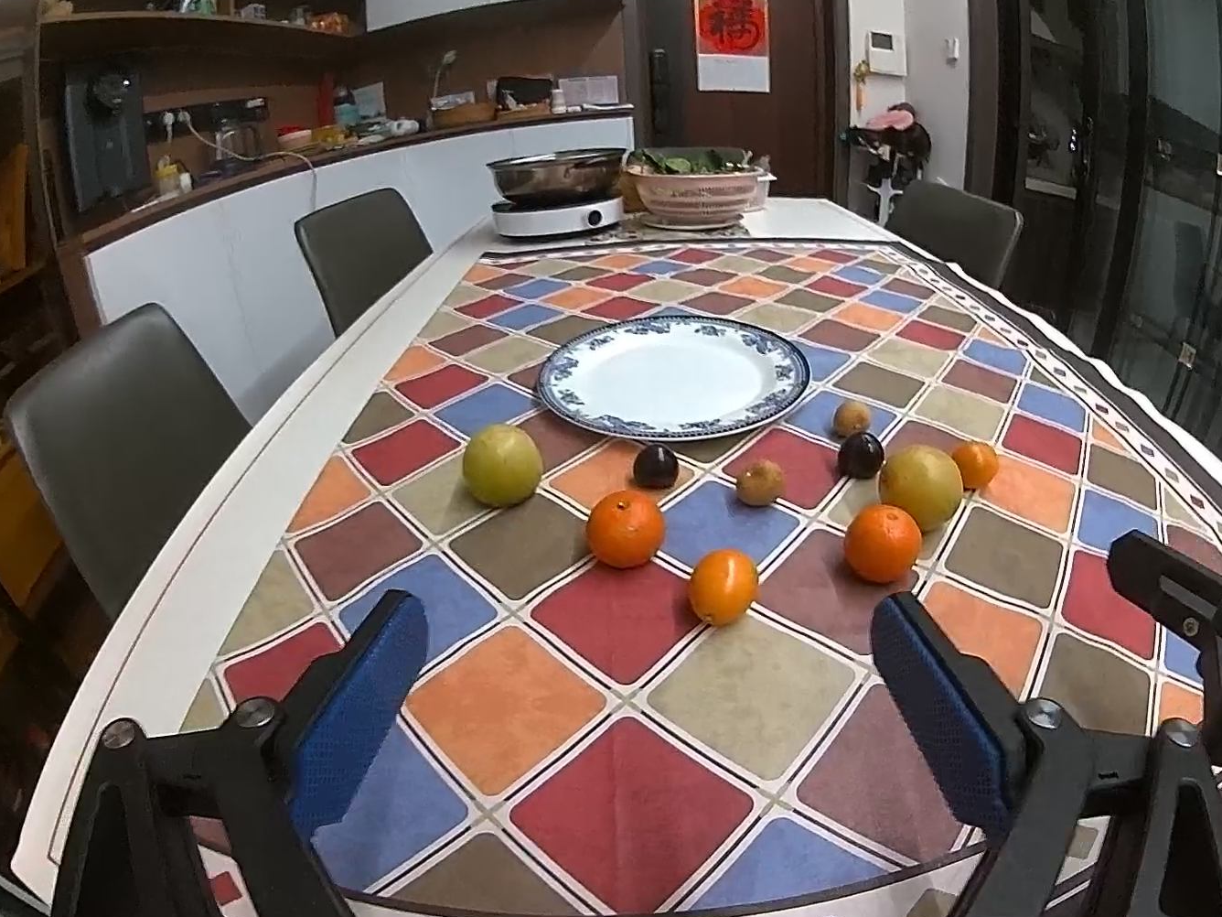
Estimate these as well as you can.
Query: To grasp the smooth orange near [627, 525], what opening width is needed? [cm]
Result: About 3.9 centimeters.
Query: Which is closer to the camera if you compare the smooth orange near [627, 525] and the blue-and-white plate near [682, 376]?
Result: Should be the smooth orange.
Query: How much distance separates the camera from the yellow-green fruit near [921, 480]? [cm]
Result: Close to 27.3 centimeters.
